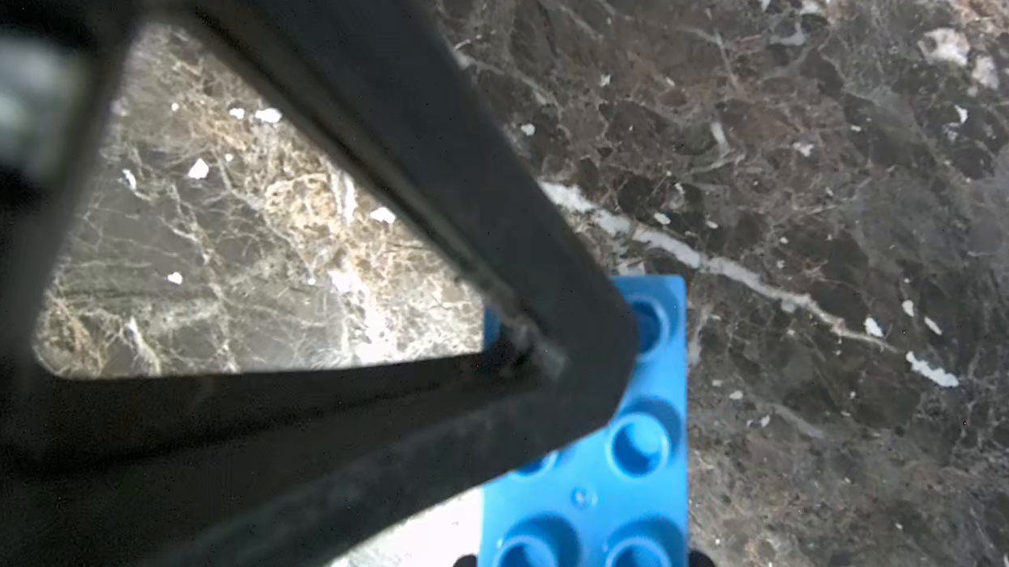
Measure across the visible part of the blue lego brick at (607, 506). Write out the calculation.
Actual size ≈ 2.9 cm
Opposite edges: (484, 506), (687, 506)
Apparent size = 687 - 484 = 203 px
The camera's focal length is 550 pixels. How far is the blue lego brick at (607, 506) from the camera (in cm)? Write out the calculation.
Depth = focal length · actual size / apparent size = 550 · 2.9 / 203 = 7.9 cm
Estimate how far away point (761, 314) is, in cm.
18.1
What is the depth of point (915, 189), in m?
0.18
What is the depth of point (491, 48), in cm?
19.3
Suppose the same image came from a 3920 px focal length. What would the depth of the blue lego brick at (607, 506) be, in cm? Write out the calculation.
Depth = focal length · actual size / apparent size = 3920 · 2.9 / 203 = 56.0 cm
